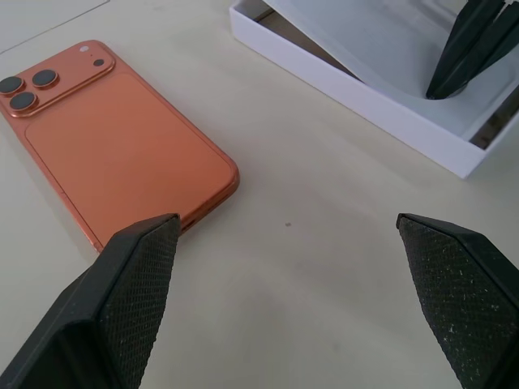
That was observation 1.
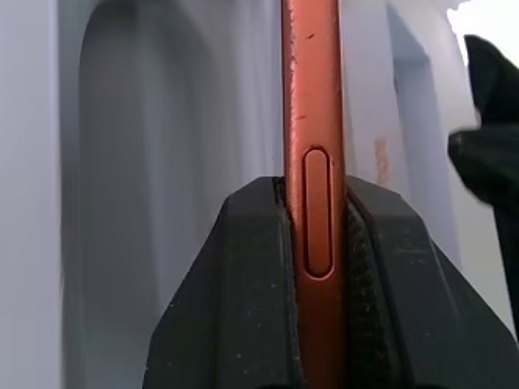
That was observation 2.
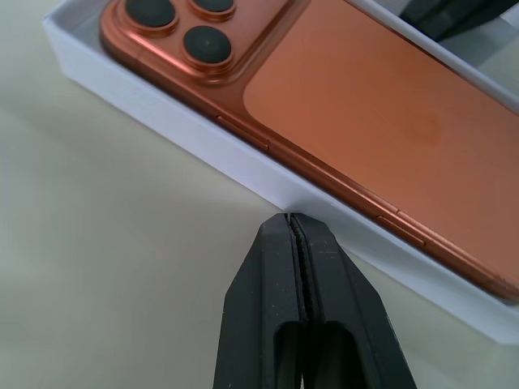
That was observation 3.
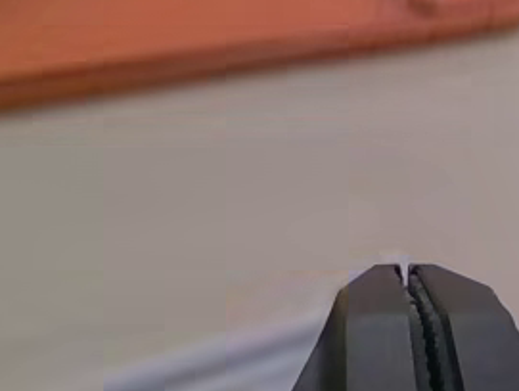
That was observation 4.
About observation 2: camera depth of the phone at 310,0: 0.09 m
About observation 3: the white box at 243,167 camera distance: 0.09 m
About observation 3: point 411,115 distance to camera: 0.10 m
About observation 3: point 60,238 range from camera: 0.08 m
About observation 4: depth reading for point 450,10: 0.20 m
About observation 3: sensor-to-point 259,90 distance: 0.09 m
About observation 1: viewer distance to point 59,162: 0.18 m
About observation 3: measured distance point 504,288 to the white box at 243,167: 0.08 m
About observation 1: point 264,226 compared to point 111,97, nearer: point 264,226
